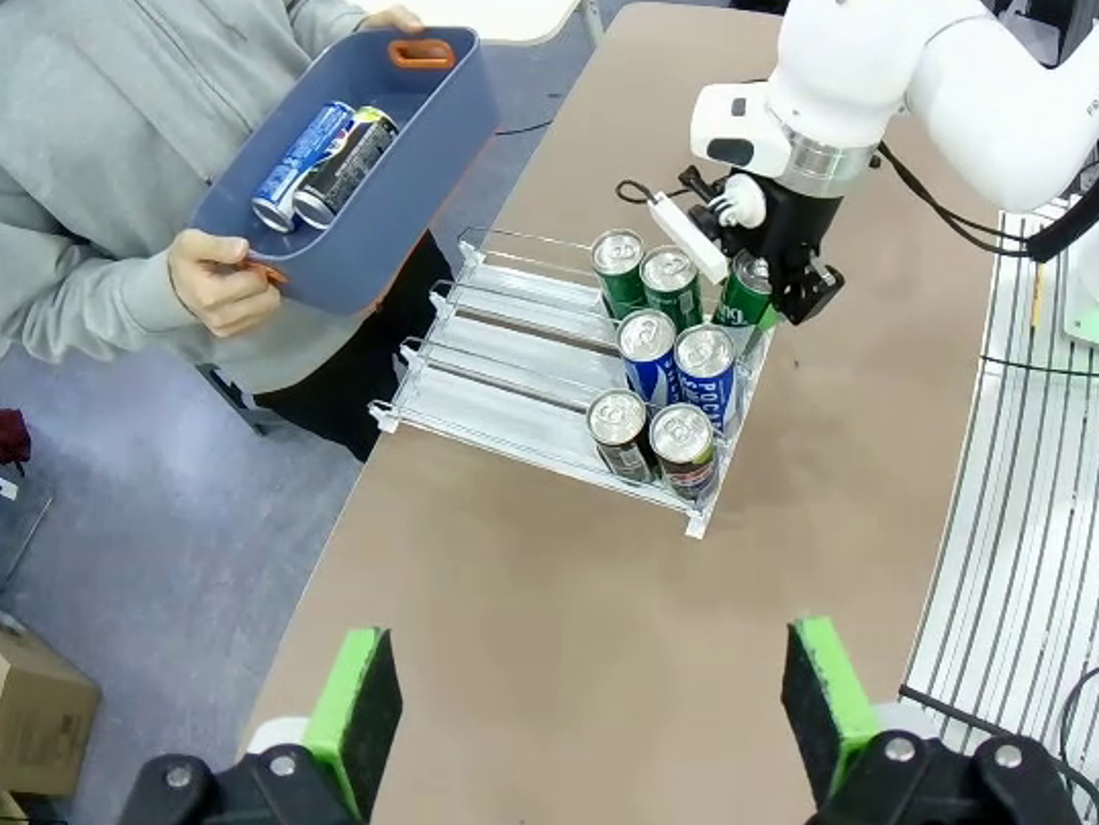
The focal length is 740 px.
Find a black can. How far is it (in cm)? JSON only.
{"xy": [329, 186], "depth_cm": 60.2}
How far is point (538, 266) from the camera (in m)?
0.852
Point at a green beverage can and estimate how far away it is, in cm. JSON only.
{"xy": [669, 274], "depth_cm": 64.2}
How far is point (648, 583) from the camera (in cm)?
67.6
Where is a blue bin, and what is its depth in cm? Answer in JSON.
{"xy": [338, 270], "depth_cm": 54.7}
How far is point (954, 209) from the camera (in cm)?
77.5
